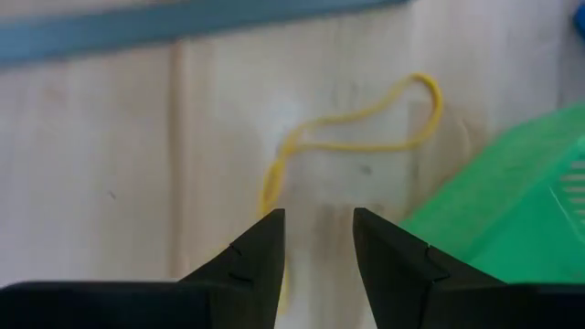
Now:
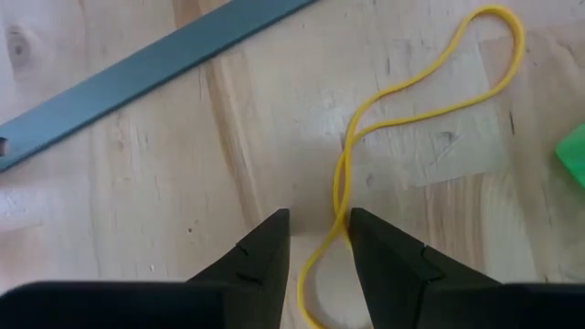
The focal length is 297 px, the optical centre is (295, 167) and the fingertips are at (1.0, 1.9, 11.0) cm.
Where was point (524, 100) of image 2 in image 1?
[428, 158]
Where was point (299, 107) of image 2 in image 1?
[249, 110]
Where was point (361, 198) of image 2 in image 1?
[284, 203]
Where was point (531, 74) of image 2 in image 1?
[439, 138]
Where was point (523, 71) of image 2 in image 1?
[433, 136]
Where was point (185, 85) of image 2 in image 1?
[147, 55]
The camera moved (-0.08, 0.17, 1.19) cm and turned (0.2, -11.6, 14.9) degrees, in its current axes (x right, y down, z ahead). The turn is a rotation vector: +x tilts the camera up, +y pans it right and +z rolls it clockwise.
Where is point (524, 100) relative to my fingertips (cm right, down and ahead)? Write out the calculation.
Same point in image 1: (428, 158)
Lens distortion: small
Corrected for the turn = (428, 158) rotated by (-0.2, 11.6, -14.9) degrees = (500, 112)
Disparity in x = 500 - 524 = -24 px
Pixels from centre = 500 - 295 = 205 px
Depth = (focal length * move right - pixels from centre * move ahead) / disparity = (297 * (-0.08) - 205 * 1.19) / (-24) = (-23.76 - 243.95) / (-24) = -267.71 / (-24) = 11.2 cm
Right of the camera ~ 8.8 cm
Down from the camera ~ -2.5 cm
Offset = (right, down, depth) - fingertips = (8.8, -2.5, 11.2) - (1.0, 1.9, 11.0) = (7.8, -4.4, 0.2) cm
Between the fingers? no
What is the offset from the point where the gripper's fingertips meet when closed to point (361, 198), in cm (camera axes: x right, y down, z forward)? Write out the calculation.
Same point in image 1: (284, 203)
Lens distortion: small
Corrected for the turn = (284, 203) rotated by (-0.2, 11.6, -14.9) degrees = (354, 198)
Disparity in x = 354 - 361 = -7 px, too small to triangulate
Estimated depth ~ 11.0 cm
Right of the camera = (x - centre x) * depth / focal length = (361 - 295) * 11.0 / 297 = 2.4 cm
Down from the camera = (y - centre y) * depth / focal length = (198 - 167) * 11.0 / 297 = 1.1 cm
Offset = (right, down, depth) - fingertips = (2.4, 1.1, 11.0) - (1.0, 1.9, 11.0) = (1.4, -0.8, 0.0) cm
Between the fingers? yes
